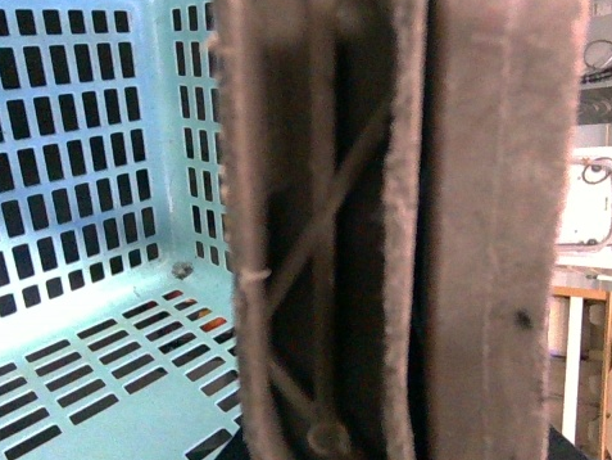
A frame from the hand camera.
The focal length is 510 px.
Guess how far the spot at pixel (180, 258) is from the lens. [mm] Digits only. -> 188
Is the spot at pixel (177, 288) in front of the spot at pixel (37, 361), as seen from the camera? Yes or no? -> no
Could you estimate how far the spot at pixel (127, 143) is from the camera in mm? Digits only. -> 165
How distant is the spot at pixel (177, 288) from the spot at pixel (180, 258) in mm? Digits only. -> 12
